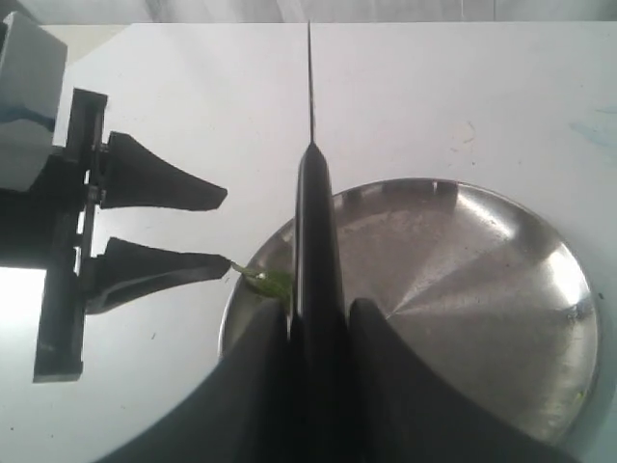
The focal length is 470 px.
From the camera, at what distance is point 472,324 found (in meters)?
0.338

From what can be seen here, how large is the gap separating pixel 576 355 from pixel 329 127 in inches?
14.56

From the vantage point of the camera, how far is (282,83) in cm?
70.3

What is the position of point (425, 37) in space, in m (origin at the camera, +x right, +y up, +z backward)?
(0.168, 0.249, -0.676)

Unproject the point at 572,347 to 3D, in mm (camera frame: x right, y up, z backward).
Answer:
(168, -85, -304)

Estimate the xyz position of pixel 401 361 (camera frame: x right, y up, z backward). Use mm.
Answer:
(16, -25, -81)

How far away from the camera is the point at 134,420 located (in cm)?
36.5

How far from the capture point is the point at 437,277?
0.373m

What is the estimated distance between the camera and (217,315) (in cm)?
41.4

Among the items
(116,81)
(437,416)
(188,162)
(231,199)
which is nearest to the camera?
(437,416)

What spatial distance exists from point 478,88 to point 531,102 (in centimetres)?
6.6

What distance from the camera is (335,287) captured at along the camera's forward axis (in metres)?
0.116

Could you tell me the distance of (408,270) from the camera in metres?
0.385

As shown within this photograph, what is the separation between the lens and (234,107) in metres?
0.691

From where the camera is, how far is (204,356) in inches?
15.25

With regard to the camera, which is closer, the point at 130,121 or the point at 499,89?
the point at 499,89

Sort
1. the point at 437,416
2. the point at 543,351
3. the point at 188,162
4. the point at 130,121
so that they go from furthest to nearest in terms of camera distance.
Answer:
the point at 130,121 > the point at 188,162 > the point at 543,351 > the point at 437,416

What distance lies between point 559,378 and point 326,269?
0.812 feet

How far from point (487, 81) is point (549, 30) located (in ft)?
0.408

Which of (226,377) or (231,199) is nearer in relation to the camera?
(226,377)

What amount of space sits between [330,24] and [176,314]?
0.580 meters

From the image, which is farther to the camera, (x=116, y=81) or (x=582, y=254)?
(x=116, y=81)

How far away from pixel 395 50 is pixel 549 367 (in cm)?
49.5
